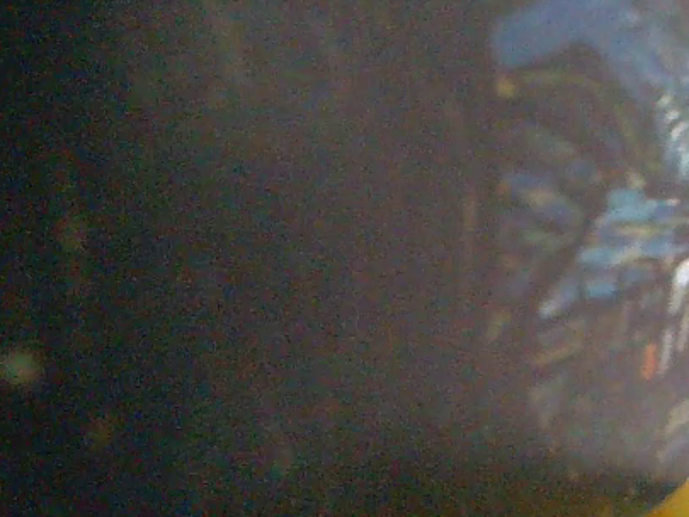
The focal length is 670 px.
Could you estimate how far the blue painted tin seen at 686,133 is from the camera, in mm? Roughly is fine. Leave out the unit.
58
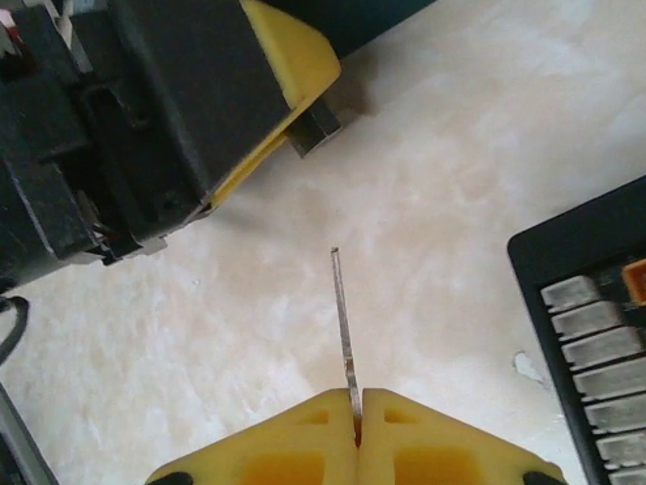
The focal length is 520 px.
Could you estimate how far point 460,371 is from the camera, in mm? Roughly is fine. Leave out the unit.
155
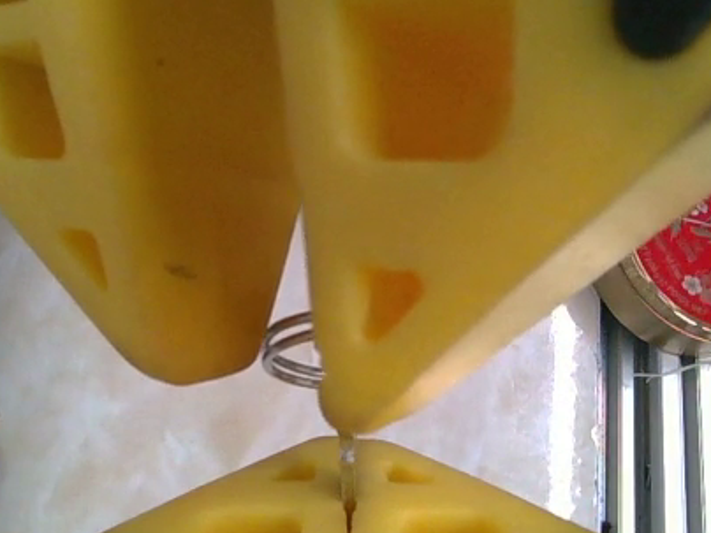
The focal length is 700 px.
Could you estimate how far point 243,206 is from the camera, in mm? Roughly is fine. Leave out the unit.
70
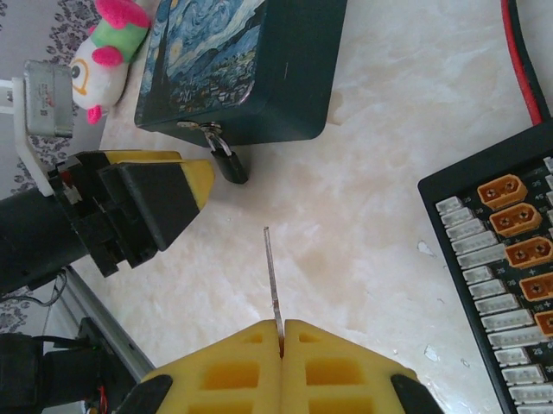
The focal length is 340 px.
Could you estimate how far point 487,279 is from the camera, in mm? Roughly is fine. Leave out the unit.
149
